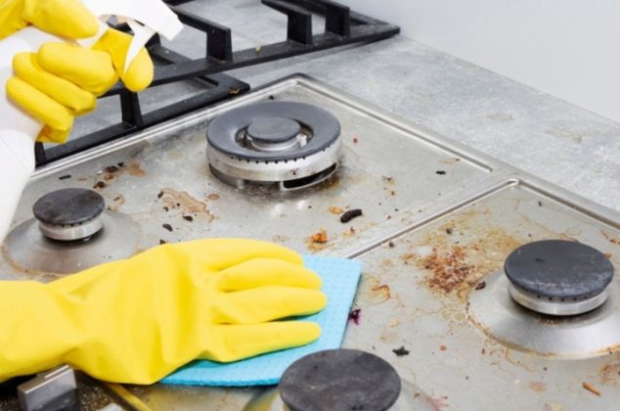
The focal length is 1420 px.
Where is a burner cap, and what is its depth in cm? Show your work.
Pixel: (274, 145)
Endpoints: (207, 147), (340, 143)
Apparent size = √((340 - 207)² + (147 - 143)²) = 133 px
Real size ≈ 11.7 cm
Distance from the camera = focal length · real size / apparent size = 1420 · 11.7 / 133 = 124.9 cm
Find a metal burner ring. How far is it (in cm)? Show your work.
Pixel: (556, 302)
Endpoints: (512, 298), (604, 301)
Apparent size = √((604 - 512)² + (301 - 298)²) = 92 px
Real size ≈ 6.8 cm
Distance from the camera = focal length · real size / apparent size = 1420 · 6.8 / 92 = 105.0 cm
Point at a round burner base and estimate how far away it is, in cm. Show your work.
Pixel: (545, 327)
Endpoints: (466, 309), (619, 337)
Apparent size = √((619 - 466)² + (337 - 309)²) = 156 px
Real size ≈ 11.4 cm
Distance from the camera = focal length · real size / apparent size = 1420 · 11.4 / 156 = 103.8 cm
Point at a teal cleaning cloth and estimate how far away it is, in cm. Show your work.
Pixel: (278, 361)
Endpoints: (164, 383), (360, 271)
Apparent size = √((360 - 164)² + (383 - 271)²) = 226 px
Real size ≈ 16.3 cm
Distance from the camera = focal length · real size / apparent size = 1420 · 16.3 / 226 = 102.4 cm
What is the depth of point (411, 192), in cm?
123.0
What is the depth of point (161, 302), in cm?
101.1
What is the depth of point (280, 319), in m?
1.045
